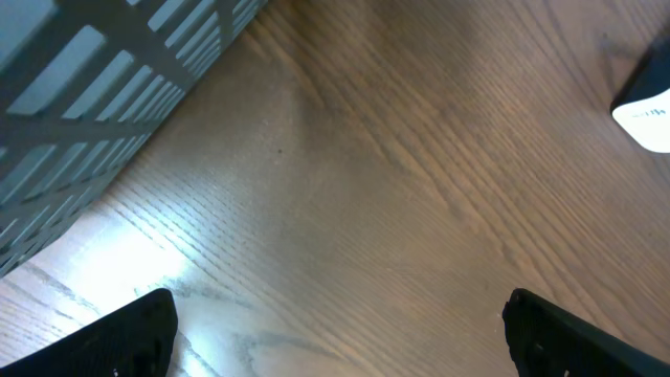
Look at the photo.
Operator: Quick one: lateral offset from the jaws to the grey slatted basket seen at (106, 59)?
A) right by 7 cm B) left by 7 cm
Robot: B
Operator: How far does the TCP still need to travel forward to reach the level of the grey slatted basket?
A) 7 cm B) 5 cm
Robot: B
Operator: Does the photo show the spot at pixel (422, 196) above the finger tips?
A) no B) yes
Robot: B
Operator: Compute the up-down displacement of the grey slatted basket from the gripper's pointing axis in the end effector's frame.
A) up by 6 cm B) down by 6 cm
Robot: A
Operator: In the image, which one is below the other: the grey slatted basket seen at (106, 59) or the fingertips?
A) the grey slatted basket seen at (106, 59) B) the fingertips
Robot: B
